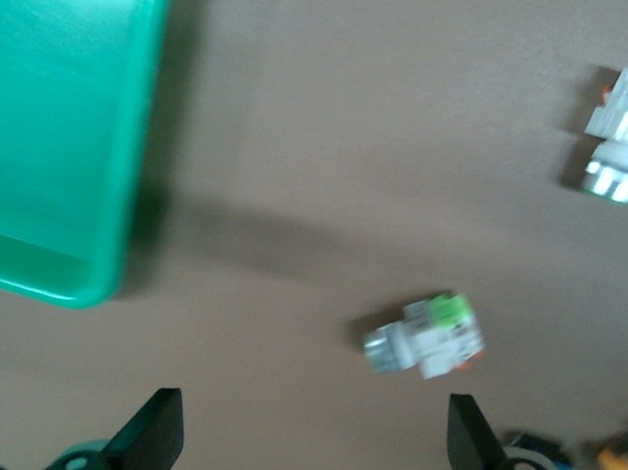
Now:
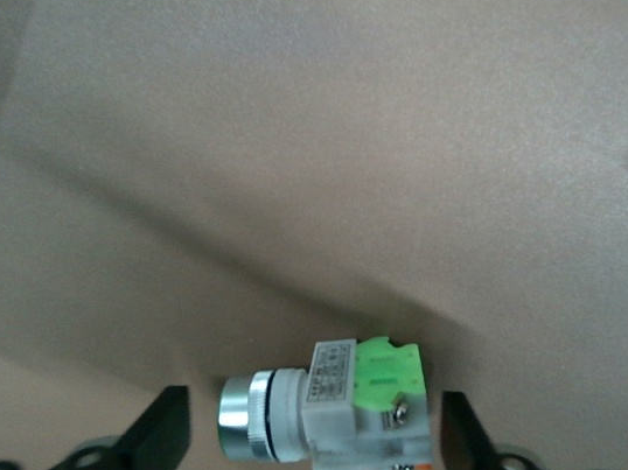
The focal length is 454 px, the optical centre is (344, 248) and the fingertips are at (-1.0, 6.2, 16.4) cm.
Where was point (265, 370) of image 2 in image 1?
[382, 328]
